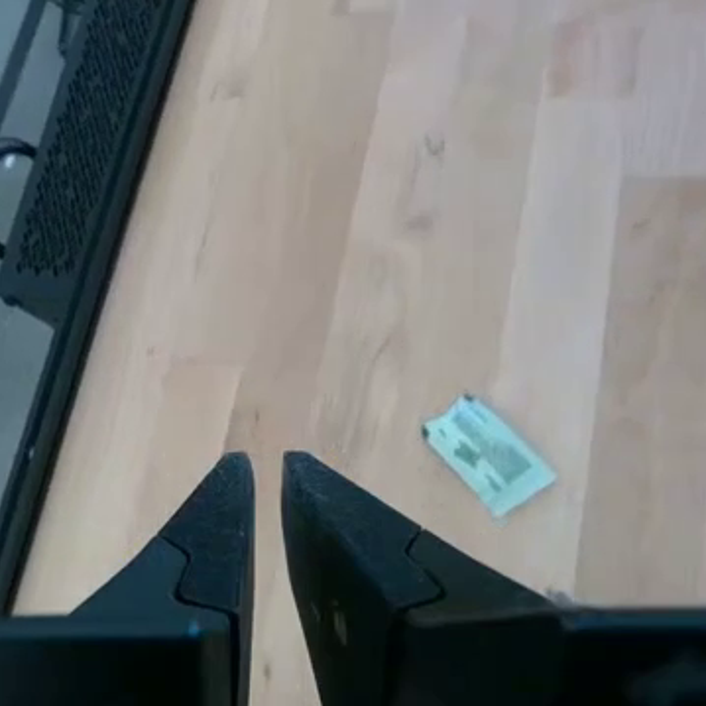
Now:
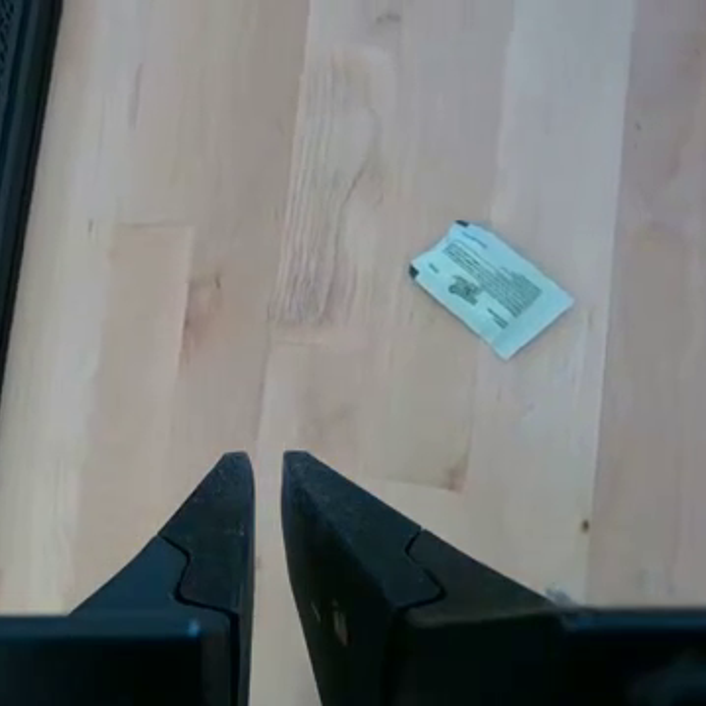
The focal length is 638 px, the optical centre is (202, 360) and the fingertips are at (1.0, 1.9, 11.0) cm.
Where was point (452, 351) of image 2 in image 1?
[454, 504]
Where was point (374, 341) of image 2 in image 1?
[389, 485]
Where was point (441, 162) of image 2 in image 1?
[454, 344]
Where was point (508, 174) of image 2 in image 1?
[508, 363]
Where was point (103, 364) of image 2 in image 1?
[147, 473]
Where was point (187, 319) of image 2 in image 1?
[227, 444]
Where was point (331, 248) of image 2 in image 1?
[357, 402]
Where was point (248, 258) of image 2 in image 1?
[286, 400]
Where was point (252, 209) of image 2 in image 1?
[293, 359]
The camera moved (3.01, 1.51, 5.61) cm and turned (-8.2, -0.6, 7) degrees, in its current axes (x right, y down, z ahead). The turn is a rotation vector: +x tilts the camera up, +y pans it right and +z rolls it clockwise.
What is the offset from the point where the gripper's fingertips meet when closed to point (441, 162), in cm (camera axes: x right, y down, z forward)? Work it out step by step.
In image 1: (454, 344)
Lens distortion: small
Corrected for the turn = (454, 344) rotated by (8.2, 0.6, -7) degrees = (457, 220)
Parallax in y = 220 - 162 = 58 px
Pixels from centre = 220 - 360 = -140 px
Depth = (focal length · move down - pixels from centre · move ahead) / parallax = (638 · 1.51 - (-140) · 5.61) / 58 = (963.38 - (-785.4)) / 58 = 1748.78 / 58 = 30.2 cm
Right of the camera = (x - centre x) · depth / focal length = (441 - 202) · 30.2 / 638 = 11.3 cm
Down from the camera = (y - centre y) · depth / focal length = (162 - 360) · 30.2 / 638 = -9.4 cm
From the fingertips = (right, down, depth) - fingertips = (11.3, -9.4, 30.2) - (1.0, 1.9, 11.0) = (10.3, -11.3, 19.2) cm
Would the fingertips close on that exact spot? no
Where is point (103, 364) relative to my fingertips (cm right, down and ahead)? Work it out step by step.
In image 1: (147, 473)
Lens distortion: small
Corrected for the turn = (147, 473) rotated by (8.2, 0.6, -7) degrees = (163, 386)
Parallax in x = 163 - 103 = 60 px
Pixels from centre = 163 - 202 = -39 px
Depth = (focal length · move right - pixels from centre · move ahead) / parallax = (638 · 3.01 - (-39) · 5.61) / 60 = (1920.38 - (-218.79)) / 60 = 2139.17 / 60 = 35.7 cm
Right of the camera = (x - centre x) · depth / focal length = (103 - 202) · 35.7 / 638 = -5.5 cm
Down from the camera = (y - centre y) · depth / focal length = (364 - 360) · 35.7 / 638 = 0.2 cm
From the fingertips = (right, down, depth) - fingertips = (-5.5, 0.2, 35.7) - (1.0, 1.9, 11.0) = (-6.5, -1.7, 24.7) cm
Would the fingertips close on that exact spot? no
